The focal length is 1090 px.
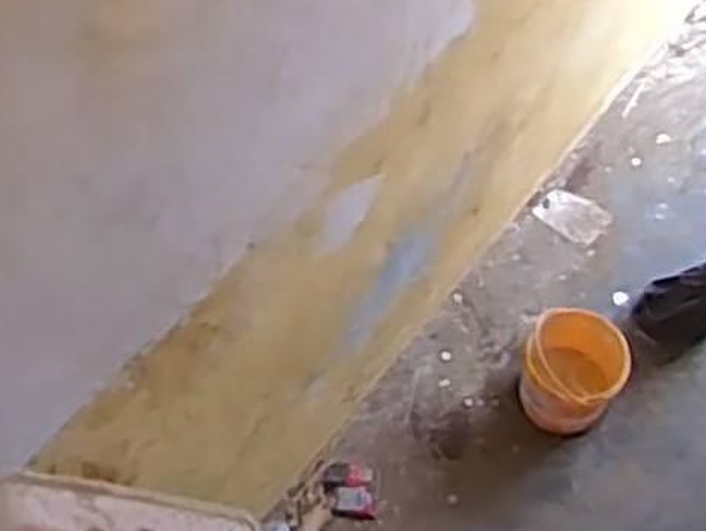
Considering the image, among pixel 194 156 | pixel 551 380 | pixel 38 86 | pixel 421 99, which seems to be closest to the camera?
pixel 38 86

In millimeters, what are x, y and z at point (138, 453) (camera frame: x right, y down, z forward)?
(-229, 200, 1167)

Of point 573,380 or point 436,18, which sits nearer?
point 436,18

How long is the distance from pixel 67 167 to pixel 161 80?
0.324ft

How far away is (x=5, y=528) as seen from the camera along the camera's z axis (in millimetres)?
607

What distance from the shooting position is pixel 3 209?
29.36 inches

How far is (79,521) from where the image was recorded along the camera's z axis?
61.5 cm

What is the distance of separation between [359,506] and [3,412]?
2.988 ft

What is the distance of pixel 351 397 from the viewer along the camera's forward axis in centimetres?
180.0

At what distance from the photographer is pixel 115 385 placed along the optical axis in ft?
3.426

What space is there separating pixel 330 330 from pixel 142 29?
0.769m

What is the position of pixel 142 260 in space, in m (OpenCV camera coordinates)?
(-0.182, -0.004, 0.947)

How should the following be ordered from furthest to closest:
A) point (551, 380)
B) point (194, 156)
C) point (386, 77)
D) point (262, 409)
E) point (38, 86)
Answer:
point (551, 380) → point (262, 409) → point (386, 77) → point (194, 156) → point (38, 86)

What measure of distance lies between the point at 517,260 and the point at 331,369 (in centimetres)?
51.6

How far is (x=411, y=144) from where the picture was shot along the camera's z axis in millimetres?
1346

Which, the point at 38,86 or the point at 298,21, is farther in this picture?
the point at 298,21

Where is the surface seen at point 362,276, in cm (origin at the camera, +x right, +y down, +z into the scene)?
(1.2, 1.4, 146.4)

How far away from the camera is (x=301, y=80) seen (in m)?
1.009

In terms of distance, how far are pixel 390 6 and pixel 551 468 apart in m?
0.939

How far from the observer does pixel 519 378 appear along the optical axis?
1796 mm

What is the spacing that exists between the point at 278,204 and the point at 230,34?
29.1 centimetres

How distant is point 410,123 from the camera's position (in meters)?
1.306
